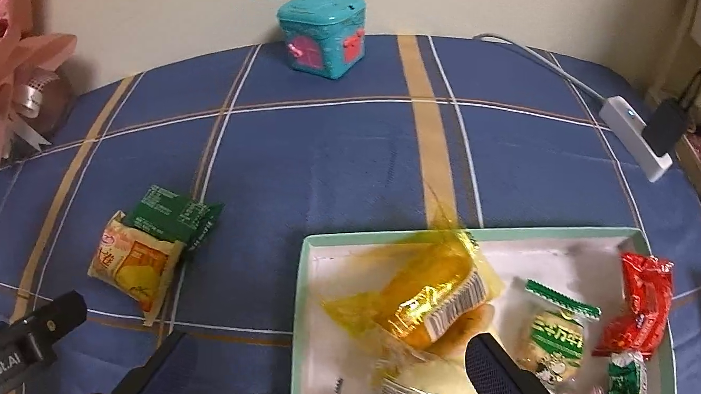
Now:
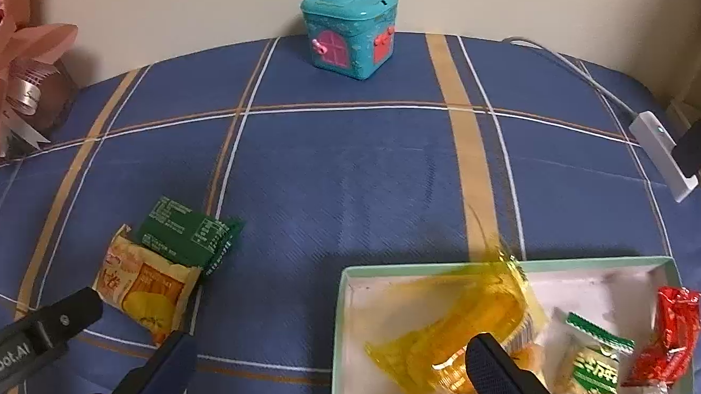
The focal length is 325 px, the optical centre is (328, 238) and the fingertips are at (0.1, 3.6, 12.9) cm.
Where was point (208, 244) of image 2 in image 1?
[191, 222]
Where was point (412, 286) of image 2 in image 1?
[369, 254]
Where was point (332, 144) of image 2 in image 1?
[304, 136]
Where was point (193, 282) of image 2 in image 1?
[176, 254]
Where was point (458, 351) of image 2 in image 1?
[404, 302]
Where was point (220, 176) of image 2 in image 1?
[205, 167]
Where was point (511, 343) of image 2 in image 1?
[459, 299]
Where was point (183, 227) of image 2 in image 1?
[170, 210]
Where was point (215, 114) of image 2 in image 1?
[202, 114]
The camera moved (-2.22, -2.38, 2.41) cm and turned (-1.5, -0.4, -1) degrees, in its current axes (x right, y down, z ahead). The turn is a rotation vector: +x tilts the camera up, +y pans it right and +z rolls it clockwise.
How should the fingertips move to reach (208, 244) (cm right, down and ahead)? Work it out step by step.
Match in image 1: (191, 222)
Lens distortion: small
Without the rotation = (191, 222) rotated by (1.5, 0.4, 1) degrees = (194, 211)
Shift in y = 211 - 244 = -33 px
Pixels from centre = 211 - 238 = -27 px
Depth = (focal length · move down - pixels from centre · move ahead) / shift = (325 · (-2.38) - (-27) · 2.41) / (-33) = (-773.5 - (-65.07)) / (-33) = -708.43 / (-33) = 21.5 cm
Right of the camera ≈ -8.3 cm
Down from the camera ≈ 0.4 cm
Offset = (right, down, depth) - fingertips = (-8.3, 0.4, 21.5) - (0.1, 3.6, 12.9) = (-8.4, -3.2, 8.6) cm
Between the fingers? no
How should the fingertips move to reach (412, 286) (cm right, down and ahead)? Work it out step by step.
Match in image 1: (369, 254)
Lens distortion: small
Without the rotation = (369, 254) rotated by (1.5, 0.4, 1) degrees = (371, 246)
Shift in x = 371 - 412 = -41 px
Pixels from centre = 371 - 328 = 43 px
Depth = (focal length · move right - pixels from centre · move ahead) / shift = (325 · (-2.22) - 43 · 2.41) / (-41) = (-721.5 - 103.63) / (-41) = -825.13 / (-41) = 20.1 cm
Right of the camera ≈ 5.4 cm
Down from the camera ≈ 3.1 cm
Offset = (right, down, depth) - fingertips = (5.4, 3.1, 20.1) - (0.1, 3.6, 12.9) = (5.3, -0.5, 7.2) cm
Between the fingers? no
